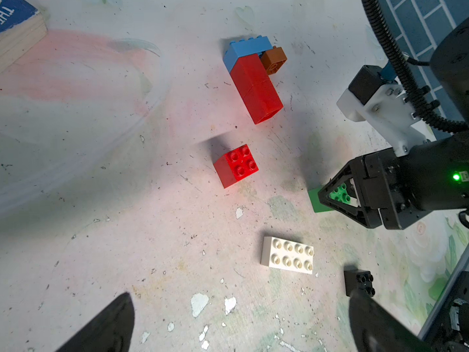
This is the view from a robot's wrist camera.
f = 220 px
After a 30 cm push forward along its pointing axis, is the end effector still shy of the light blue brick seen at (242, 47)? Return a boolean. false
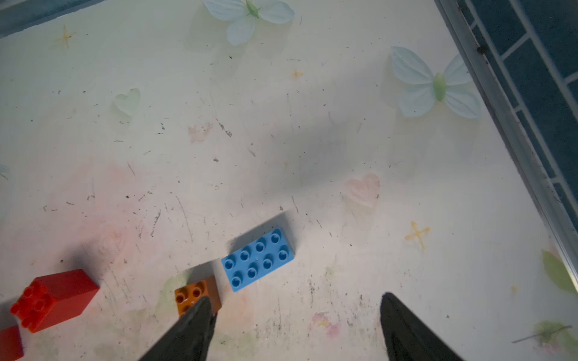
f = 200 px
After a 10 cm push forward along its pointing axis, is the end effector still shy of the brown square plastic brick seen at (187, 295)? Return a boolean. false
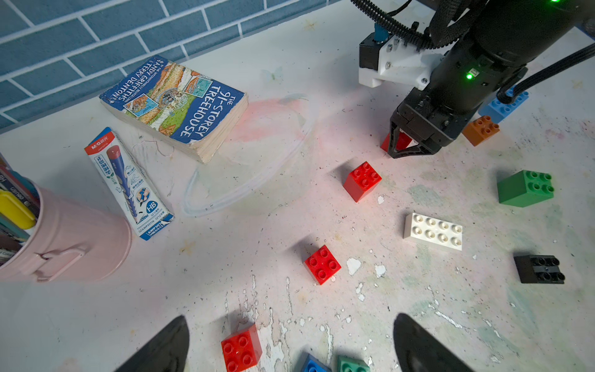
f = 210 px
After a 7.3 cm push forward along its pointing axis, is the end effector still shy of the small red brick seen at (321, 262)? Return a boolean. true
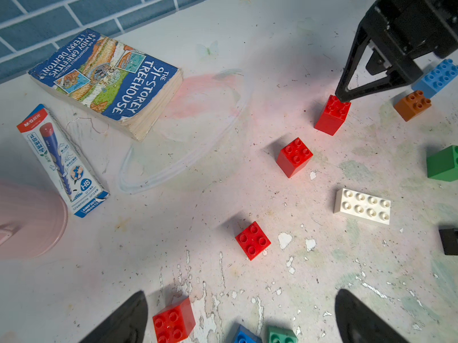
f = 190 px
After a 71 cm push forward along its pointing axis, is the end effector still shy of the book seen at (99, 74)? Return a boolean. false
